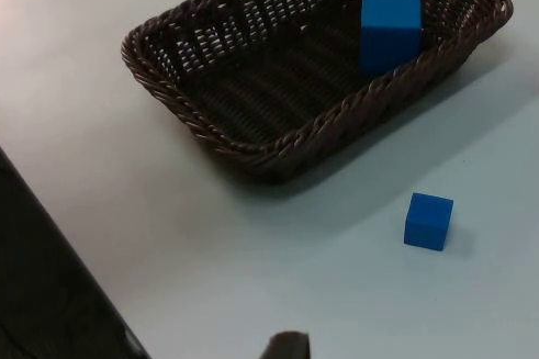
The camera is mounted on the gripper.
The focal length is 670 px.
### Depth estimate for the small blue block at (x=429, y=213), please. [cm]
46.1 cm

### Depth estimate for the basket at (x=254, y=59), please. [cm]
61.1 cm

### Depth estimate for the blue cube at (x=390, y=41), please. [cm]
56.0 cm

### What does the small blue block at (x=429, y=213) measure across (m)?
0.029 m

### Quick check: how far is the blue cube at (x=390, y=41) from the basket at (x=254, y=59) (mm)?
131 mm

